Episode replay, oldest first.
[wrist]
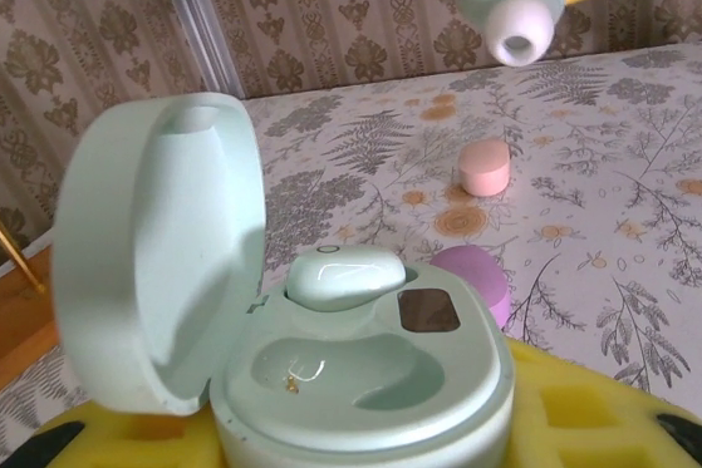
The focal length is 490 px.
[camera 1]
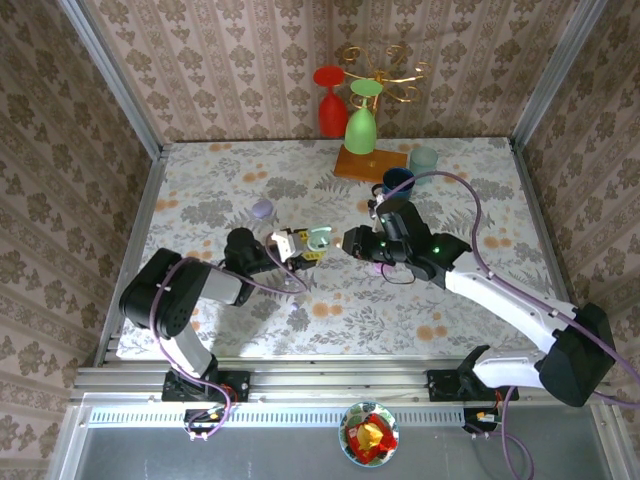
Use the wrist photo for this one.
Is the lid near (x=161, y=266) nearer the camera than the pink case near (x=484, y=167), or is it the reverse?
lid
